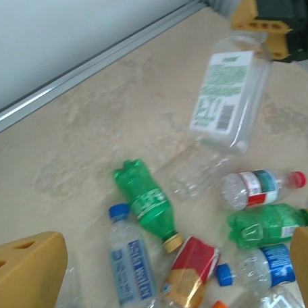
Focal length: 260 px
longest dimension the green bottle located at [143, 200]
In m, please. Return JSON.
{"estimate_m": 0.142}
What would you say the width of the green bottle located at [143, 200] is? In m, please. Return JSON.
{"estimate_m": 0.058}
